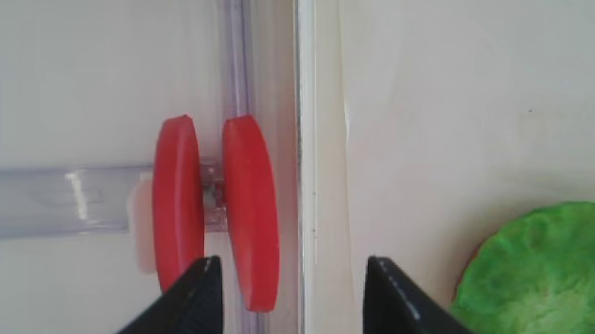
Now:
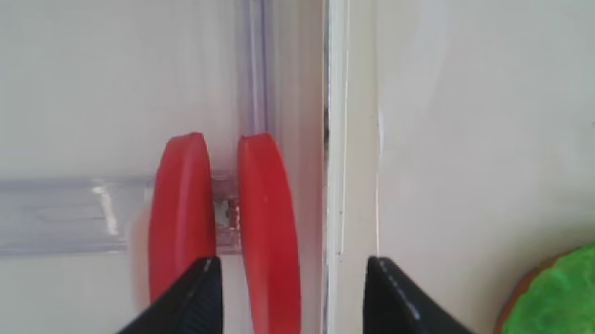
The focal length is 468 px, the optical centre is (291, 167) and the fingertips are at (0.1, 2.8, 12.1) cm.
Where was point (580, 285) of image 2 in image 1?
[521, 249]
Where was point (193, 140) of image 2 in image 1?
[184, 122]
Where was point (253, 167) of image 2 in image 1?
[238, 145]
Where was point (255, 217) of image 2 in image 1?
[240, 191]
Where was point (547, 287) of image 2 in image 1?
[493, 252]
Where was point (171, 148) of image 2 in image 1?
[167, 129]
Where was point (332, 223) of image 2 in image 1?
[307, 202]
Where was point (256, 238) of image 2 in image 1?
[241, 209]
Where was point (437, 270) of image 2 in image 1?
[400, 239]
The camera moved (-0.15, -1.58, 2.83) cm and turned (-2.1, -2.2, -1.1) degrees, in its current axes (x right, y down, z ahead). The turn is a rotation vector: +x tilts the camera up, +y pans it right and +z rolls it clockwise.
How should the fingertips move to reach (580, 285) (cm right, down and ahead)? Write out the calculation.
Match in image 1: (521, 249)
Lens distortion: small
With the camera's turn undone = (521, 249) rotated by (2.1, 2.2, 1.1) degrees = (541, 237)
Shift in y = 237 - 285 = -48 px
Pixels from centre = 237 - 167 = 70 px
Depth = (focal length * move down - pixels from centre * move ahead) / shift = (468 * (-1.58) - 70 * 2.83) / (-48) = (-739.44 - 198.1) / (-48) = -937.54 / (-48) = 19.5 cm
Right of the camera = (x - centre x) * depth / focal length = (580 - 291) * 19.5 / 468 = 12.0 cm
Down from the camera = (y - centre y) * depth / focal length = (285 - 167) * 19.5 / 468 = 4.9 cm
From the fingertips = (right, down, depth) - fingertips = (12.0, 4.9, 19.5) - (0.1, 2.8, 12.1) = (11.9, 2.1, 7.4) cm
Is that point where the fingertips would close? no
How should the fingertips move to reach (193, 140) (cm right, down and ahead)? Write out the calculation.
Match in image 1: (184, 122)
Lens distortion: small
With the camera's turn undone = (184, 122) rotated by (2.1, 2.2, 1.1) degrees = (203, 103)
Shift in y = 103 - 140 = -37 px
Pixels from centre = 103 - 167 = -64 px
Depth = (focal length * move down - pixels from centre * move ahead) / shift = (468 * (-1.58) - (-64) * 2.83) / (-37) = (-739.44 - (-181.12)) / (-37) = -558.32 / (-37) = 15.1 cm
Right of the camera = (x - centre x) * depth / focal length = (193 - 291) * 15.1 / 468 = -3.2 cm
Down from the camera = (y - centre y) * depth / focal length = (140 - 167) * 15.1 / 468 = -0.9 cm
From the fingertips = (right, down, depth) - fingertips = (-3.2, -0.9, 15.1) - (0.1, 2.8, 12.1) = (-3.3, -3.7, 3.0) cm
Is that point where the fingertips would close? no
